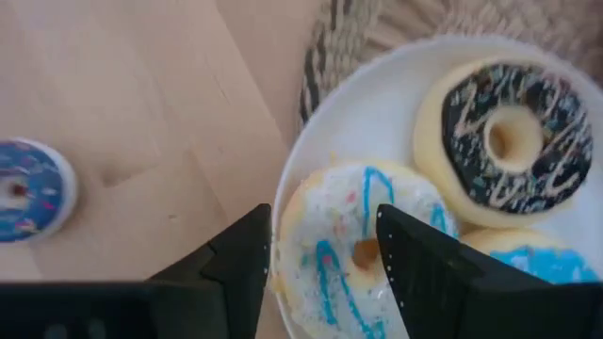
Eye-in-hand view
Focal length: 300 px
The small blue-iced donut at 39,183 — how much sideways and how much up or down to line up? Reply in plain English.
Needs 5.2 inches left and 0.0 inches up to point at the small blue-iced donut at 39,183.
How far must the fingertips go to be at the white-iced donut at 334,282? Tell me briefly.
1.0 inches, roughly.
how much do we shift the wrist sideways to center the fingers on the white plate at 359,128
Tell me briefly.
About 0.7 inches right.
